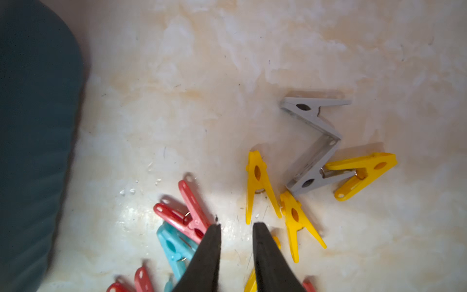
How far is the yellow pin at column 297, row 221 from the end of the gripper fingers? The distance separating the yellow pin at column 297, row 221 from the fingertips is 0.064 m.
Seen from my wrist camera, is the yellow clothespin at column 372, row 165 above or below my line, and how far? In the gripper's frame, the yellow clothespin at column 372, row 165 sits relative to its pointing line, up or down, at 0.014 m up.
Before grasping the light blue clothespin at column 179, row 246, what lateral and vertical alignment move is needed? Centering the claw on the light blue clothespin at column 179, row 246 means moving it 0.049 m to the left and 0.039 m down.
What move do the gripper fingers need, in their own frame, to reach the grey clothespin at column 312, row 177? The move that takes the tool tip to the grey clothespin at column 312, row 177, in its own frame, is 0.058 m to the right, 0.006 m up and 0.046 m forward.
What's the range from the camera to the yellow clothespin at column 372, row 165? The yellow clothespin at column 372, row 165 appears at a camera distance of 0.133 m.
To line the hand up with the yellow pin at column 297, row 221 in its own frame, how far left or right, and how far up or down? To line the gripper up with the yellow pin at column 297, row 221 in its own frame, it should move 0.048 m to the right and 0.026 m down.
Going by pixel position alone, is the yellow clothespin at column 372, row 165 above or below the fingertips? In the image, the yellow clothespin at column 372, row 165 is above the fingertips.
